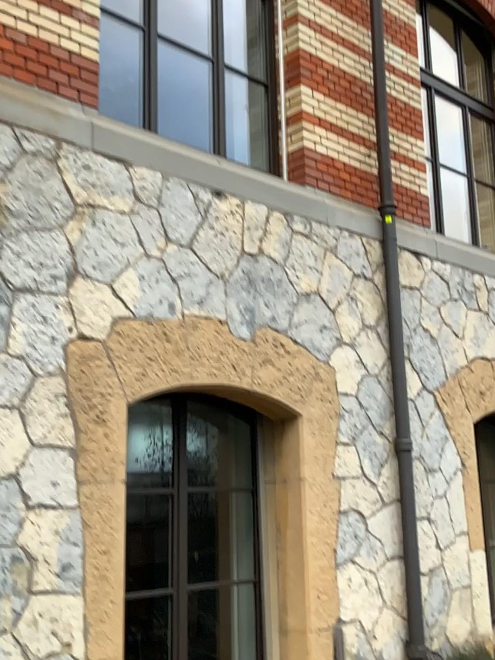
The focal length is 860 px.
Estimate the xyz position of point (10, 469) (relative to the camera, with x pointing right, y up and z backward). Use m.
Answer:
(-1.08, -0.64, -4.04)

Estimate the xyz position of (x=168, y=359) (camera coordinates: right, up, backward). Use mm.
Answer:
(-432, -163, -4799)

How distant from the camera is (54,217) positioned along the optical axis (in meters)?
4.45

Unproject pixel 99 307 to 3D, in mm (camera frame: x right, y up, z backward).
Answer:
(-773, 123, -4568)

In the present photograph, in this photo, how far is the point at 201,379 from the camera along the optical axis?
16.0 feet

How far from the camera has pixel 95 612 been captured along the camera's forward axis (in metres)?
4.22

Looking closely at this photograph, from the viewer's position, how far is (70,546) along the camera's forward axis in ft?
13.8

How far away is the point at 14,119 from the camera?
4379 millimetres

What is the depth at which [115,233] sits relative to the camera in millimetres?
4742

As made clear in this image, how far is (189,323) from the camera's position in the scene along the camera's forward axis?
4.97 m

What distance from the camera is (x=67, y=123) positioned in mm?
4591

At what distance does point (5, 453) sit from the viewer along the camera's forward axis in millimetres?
4040
